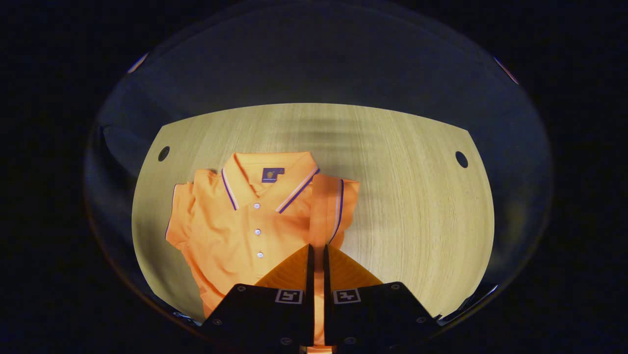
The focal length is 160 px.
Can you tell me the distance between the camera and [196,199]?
239 millimetres

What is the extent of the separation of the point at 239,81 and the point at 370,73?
0.886 ft

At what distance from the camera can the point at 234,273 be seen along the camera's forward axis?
191 mm

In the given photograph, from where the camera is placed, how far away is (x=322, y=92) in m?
0.295

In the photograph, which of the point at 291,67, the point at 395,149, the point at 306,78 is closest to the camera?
the point at 291,67

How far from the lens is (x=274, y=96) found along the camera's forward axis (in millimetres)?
309

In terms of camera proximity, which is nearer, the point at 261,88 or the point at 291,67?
the point at 291,67

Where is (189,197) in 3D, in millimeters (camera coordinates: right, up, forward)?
(-253, -37, 240)

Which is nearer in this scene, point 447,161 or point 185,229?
point 185,229

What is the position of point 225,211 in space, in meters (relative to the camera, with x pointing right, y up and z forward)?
(-0.147, -0.056, 0.224)

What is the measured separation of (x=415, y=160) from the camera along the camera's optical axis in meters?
0.280

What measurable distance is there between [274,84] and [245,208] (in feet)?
0.938

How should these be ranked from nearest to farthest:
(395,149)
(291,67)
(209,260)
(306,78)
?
(209,260), (291,67), (306,78), (395,149)

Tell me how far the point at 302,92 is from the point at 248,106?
0.153 meters

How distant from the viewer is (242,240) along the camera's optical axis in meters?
0.209

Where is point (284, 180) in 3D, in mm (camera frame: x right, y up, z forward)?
(-48, 1, 246)

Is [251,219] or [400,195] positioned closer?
[251,219]

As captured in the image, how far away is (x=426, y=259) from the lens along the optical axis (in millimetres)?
202

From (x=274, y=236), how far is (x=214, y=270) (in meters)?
0.145

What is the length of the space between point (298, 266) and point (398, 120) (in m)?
0.397

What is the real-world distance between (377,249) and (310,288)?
18.5 centimetres

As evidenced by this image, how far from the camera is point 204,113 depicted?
337 millimetres

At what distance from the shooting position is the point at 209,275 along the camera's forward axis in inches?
7.31
